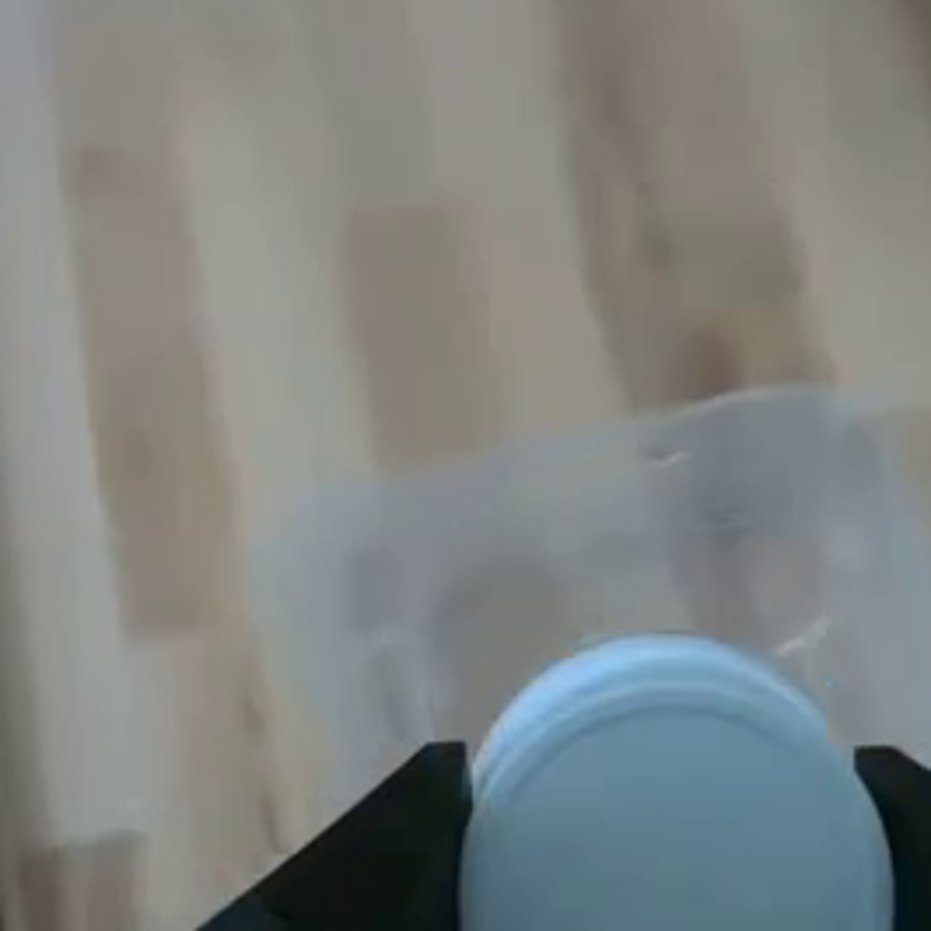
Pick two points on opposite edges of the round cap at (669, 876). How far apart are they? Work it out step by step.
Physical size ≈ 3.4 cm
Edges: (463, 876), (890, 876)
Size in pixels = 890 − 463 = 427 px
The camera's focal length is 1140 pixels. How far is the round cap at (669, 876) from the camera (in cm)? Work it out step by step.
Depth = focal length × physical size / size in pixels = 1140 × 3.4 / 427 = 9.1 cm
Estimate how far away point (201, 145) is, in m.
0.350
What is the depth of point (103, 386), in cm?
34.8
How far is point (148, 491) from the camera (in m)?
0.342
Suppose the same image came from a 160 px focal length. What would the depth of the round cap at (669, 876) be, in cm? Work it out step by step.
Depth = focal length × physical size / size in pixels = 160 × 3.4 / 427 = 1.3 cm
